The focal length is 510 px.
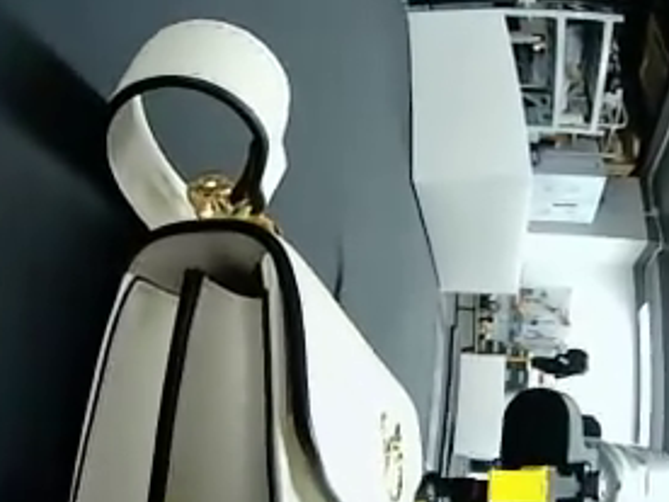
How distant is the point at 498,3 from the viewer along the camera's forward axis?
2.711 m

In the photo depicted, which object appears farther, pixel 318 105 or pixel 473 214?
pixel 473 214

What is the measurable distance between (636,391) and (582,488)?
213.76 inches

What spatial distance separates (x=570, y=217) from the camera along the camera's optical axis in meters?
4.789

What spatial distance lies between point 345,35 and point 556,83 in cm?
354.9

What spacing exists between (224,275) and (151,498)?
0.189 feet

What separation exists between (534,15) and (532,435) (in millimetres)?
2990

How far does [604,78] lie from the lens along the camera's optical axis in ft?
10.294

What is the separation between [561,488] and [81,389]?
32.0 cm

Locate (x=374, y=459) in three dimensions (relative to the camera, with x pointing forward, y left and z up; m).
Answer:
(0.149, -0.013, -0.064)

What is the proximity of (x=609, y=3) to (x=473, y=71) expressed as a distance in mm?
2721

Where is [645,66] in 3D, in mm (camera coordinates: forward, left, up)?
(3512, -2566, 1687)

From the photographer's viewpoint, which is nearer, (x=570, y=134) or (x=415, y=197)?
(x=415, y=197)

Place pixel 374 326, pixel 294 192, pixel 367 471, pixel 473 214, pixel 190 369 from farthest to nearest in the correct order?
pixel 473 214, pixel 374 326, pixel 294 192, pixel 367 471, pixel 190 369

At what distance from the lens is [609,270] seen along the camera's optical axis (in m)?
5.100

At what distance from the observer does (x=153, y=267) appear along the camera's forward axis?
0.128 meters

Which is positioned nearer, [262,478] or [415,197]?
[262,478]

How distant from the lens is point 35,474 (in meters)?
0.093

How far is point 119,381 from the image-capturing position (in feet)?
0.384

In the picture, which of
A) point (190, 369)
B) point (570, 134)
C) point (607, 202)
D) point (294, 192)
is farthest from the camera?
point (607, 202)

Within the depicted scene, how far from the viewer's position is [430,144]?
64.8 centimetres

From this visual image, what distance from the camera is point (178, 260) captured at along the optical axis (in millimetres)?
126

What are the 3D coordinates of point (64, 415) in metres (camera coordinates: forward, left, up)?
(0.106, 0.065, -0.037)
